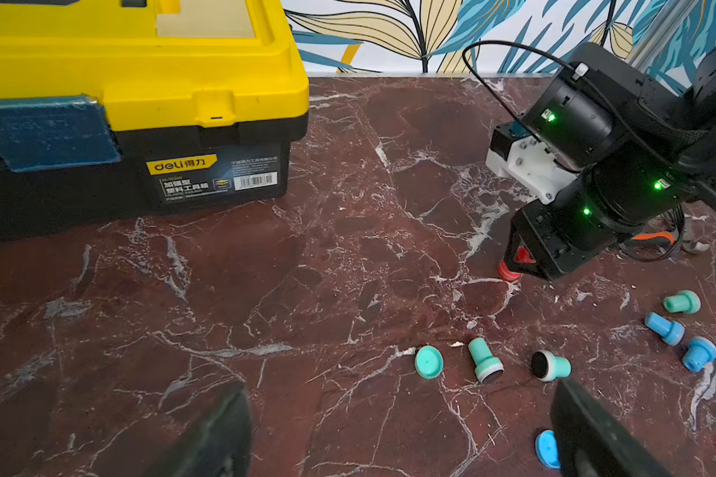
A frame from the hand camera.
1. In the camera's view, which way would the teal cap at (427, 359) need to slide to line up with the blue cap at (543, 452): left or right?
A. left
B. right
B
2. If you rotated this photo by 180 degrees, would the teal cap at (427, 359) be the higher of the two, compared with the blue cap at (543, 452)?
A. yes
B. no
B
